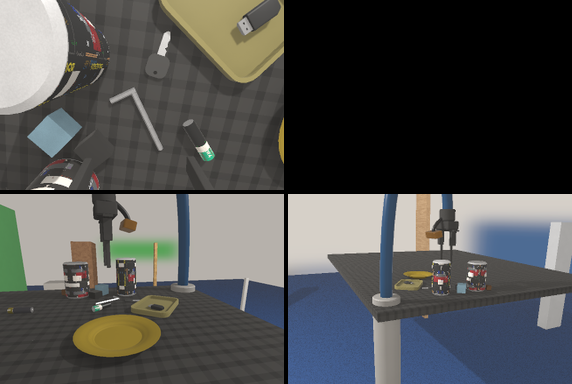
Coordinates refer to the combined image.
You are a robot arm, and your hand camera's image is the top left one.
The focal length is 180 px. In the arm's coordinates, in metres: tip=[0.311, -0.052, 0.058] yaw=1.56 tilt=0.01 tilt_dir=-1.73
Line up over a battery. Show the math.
Battery: pixel (198, 140)
Spot straight below the gripper: (138, 117)
Offset right in the image ≈ 0.065 m
Offset up in the image ≈ -0.024 m
Image right, in the arm's axes = (cos(yaw), sin(yaw)) = (cos(1.56), sin(1.56)) = (0.011, 1.000)
Image up, in the arm's axes = (-sin(yaw), cos(yaw)) = (-1.000, 0.011)
Move = offset right · image right + offset up · image up = 0.065 · (0.011, 1.000) + (-0.024) · (-1.000, 0.011) = (0.025, 0.065) m
New position = tip + move = (0.311, -0.052) + (0.025, 0.065) = (0.336, 0.013) m
Length of the move = √(0.025² + 0.065²) = 0.070 m
Lined up before moving (within 0.02 m)? 0.070 ≥ 0.02, so no
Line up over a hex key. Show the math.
Hex key: pixel (142, 111)
Spot straight below the gripper: (138, 117)
Offset right in the image ≈ 0.004 m
Offset up in the image ≈ 0.008 m
Image right, in the arm's axes = (cos(yaw), sin(yaw)) = (cos(1.56), sin(1.56)) = (0.011, 1.000)
Image up, in the arm's axes = (-sin(yaw), cos(yaw)) = (-1.000, 0.011)
Move = offset right · image right + offset up · image up = 0.004 · (0.011, 1.000) + 0.008 · (-1.000, 0.011) = (-0.008, 0.004) m
New position = tip + move = (0.311, -0.052) + (-0.008, 0.004) = (0.303, -0.048) m
Length of the move = √((-0.008)² + 0.004²) = 0.009 m
Lined up before moving (within 0.02 m)? 0.009 < 0.02, so yes
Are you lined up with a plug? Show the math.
Plug: pixel (259, 16)
Spot straight below the gripper: (138, 117)
Offset right in the image ≈ 0.116 m
Offset up in the image ≈ 0.099 m
Image right, in the arm's axes = (cos(yaw), sin(yaw)) = (cos(1.56), sin(1.56)) = (0.011, 1.000)
Image up, in the arm's axes = (-sin(yaw), cos(yaw)) = (-1.000, 0.011)
Move = offset right · image right + offset up · image up = 0.116 · (0.011, 1.000) + 0.099 · (-1.000, 0.011) = (-0.098, 0.117) m
New position = tip + move = (0.311, -0.052) + (-0.098, 0.117) = (0.213, 0.065) m
Length of the move = √((-0.098)² + 0.117²) = 0.153 m
Lined up (within 0.02 m)? 0.153 ≥ 0.02, so no
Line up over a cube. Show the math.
Cube: pixel (54, 131)
Spot straight below the gripper: (138, 117)
Offset right in the image ≈ -0.083 m
Offset up in the image ≈ -0.004 m
Image right, in the arm's axes = (cos(yaw), sin(yaw)) = (cos(1.56), sin(1.56)) = (0.011, 1.000)
Image up, in the arm's axes = (-sin(yaw), cos(yaw)) = (-1.000, 0.011)
Move = offset right · image right + offset up · image up = -0.083 · (0.011, 1.000) + (-0.004) · (-1.000, 0.011) = (0.003, -0.083) m
New position = tip + move = (0.311, -0.052) + (0.003, -0.083) = (0.314, -0.135) m
Length of the move = √(0.003² + (-0.083)²) = 0.083 m
Lined up before moving (within 0.02 m)? 0.083 ≥ 0.02, so no
